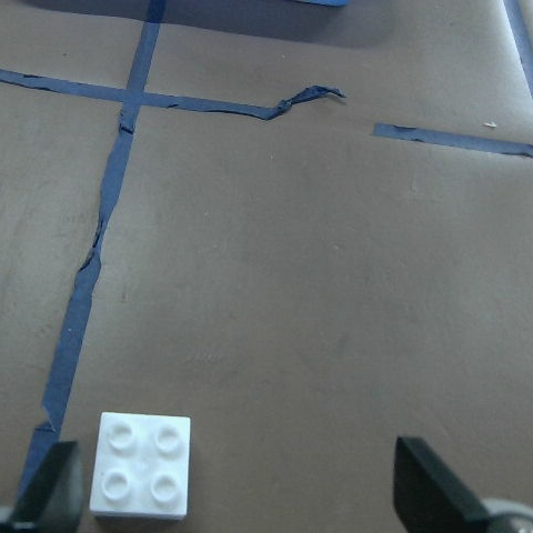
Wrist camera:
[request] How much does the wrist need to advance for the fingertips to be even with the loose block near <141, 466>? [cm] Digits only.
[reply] 1.3
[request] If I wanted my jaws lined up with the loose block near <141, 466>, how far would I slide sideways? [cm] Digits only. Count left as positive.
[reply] 3.1
